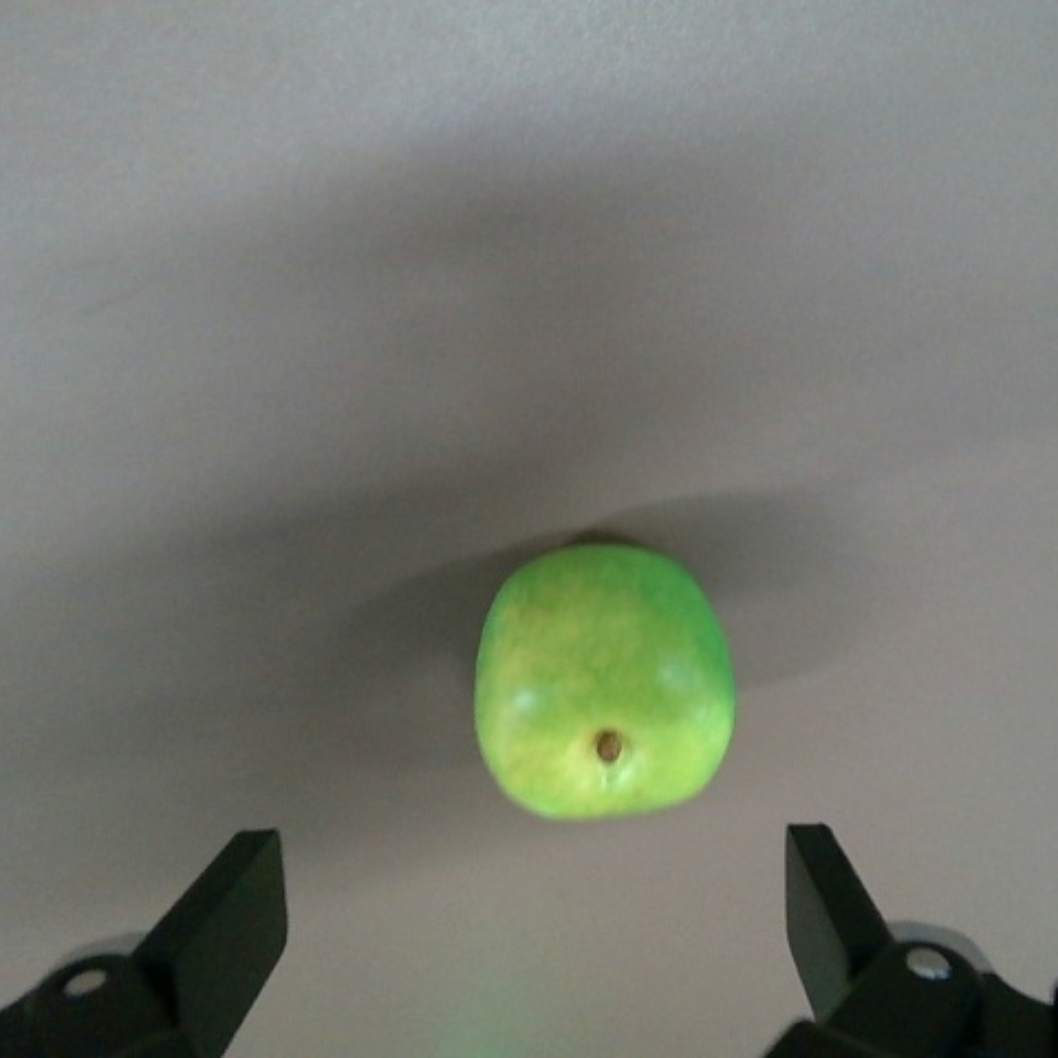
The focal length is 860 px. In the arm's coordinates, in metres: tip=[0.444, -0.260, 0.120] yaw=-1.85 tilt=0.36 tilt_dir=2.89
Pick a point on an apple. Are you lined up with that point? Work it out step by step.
Apple: pixel (602, 684)
Going straight down, the gripper lands at: (545, 594)
Offset right in the picture ≈ 0.016 m
Offset up in the picture ≈ -0.015 m
Picture right, in the arm's axes = (cos(yaw), sin(yaw)) = (cos(-1.85), sin(-1.85)) = (-0.276, -0.961)
Picture up, in the arm's axes = (-sin(yaw), cos(yaw)) = (0.961, -0.276)
Move = offset right × picture right + offset up × picture up = 0.016 × (-0.276, -0.961) + (-0.015) × (0.961, -0.276) = (-0.019, -0.011) m
Target = tip + move = (0.444, -0.260) + (-0.019, -0.011) = (0.425, -0.271) m
Distance to move = √((-0.019)² + (-0.011)²) = 0.022 m
Lined up (within 0.02 m)? 0.022 ≥ 0.02, so no
